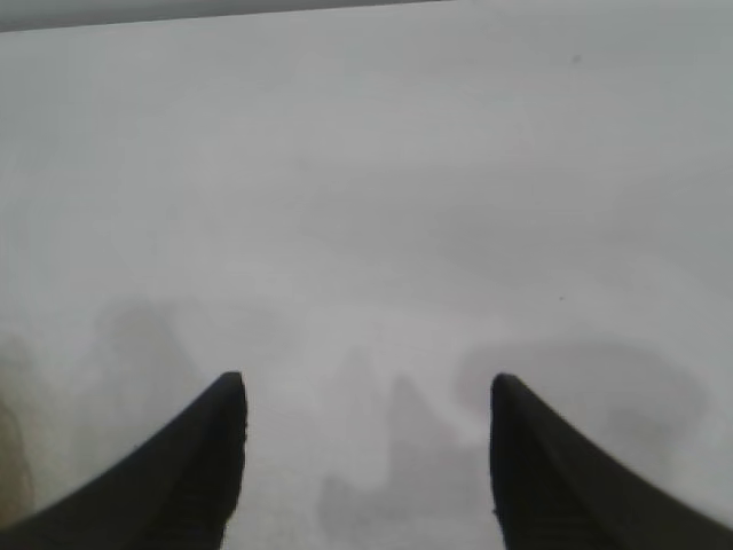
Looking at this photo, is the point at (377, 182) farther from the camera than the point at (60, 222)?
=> No
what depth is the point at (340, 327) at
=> 28.5 centimetres
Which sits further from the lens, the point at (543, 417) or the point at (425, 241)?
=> The point at (425, 241)
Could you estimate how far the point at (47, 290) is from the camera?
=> 35.1 centimetres
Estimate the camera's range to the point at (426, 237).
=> 28.6 centimetres
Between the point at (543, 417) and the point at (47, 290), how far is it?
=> 33.3 centimetres
